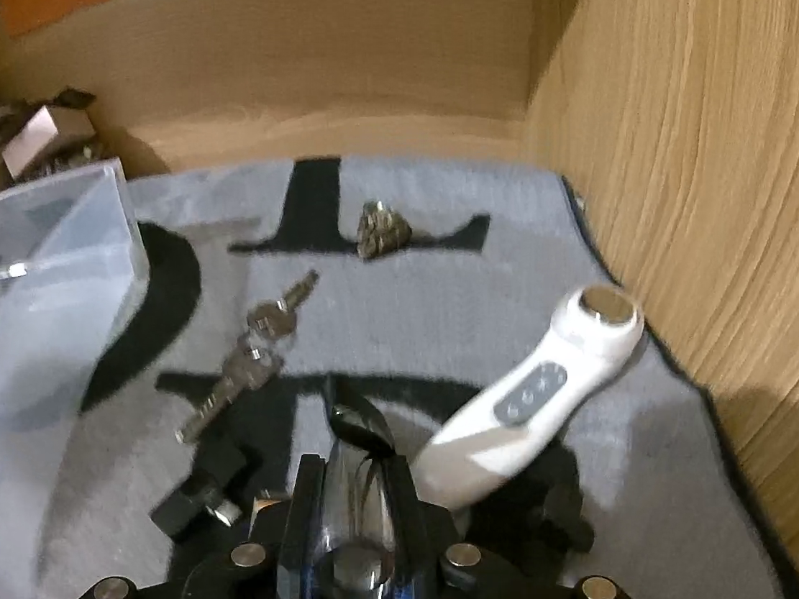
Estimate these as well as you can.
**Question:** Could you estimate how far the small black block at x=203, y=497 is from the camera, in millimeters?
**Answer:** 154 mm

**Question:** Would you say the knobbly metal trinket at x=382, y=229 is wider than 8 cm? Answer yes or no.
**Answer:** no

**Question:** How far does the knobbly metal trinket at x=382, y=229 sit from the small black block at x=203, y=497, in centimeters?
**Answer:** 17.8 cm

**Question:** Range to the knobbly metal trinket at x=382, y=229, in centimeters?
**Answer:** 25.2 cm

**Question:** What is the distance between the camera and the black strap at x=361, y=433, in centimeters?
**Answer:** 12.2 cm

